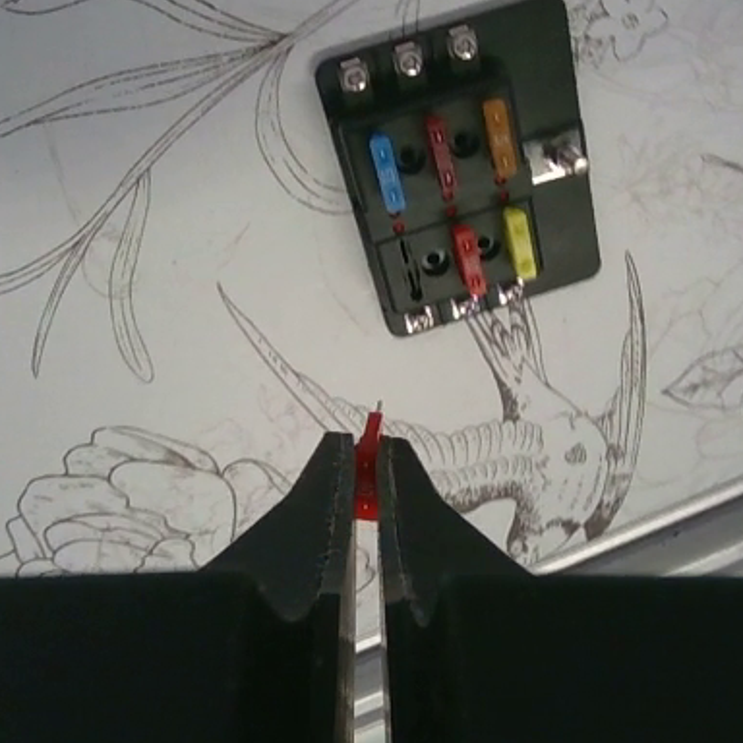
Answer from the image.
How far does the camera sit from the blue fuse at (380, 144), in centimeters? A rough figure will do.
Close to 19 centimeters.
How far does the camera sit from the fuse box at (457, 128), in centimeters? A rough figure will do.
Close to 20 centimeters.
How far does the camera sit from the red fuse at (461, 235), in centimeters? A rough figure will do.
Close to 20 centimeters.
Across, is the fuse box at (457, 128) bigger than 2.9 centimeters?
yes
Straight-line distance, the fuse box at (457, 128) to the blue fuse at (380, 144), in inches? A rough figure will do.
roughly 1 inch
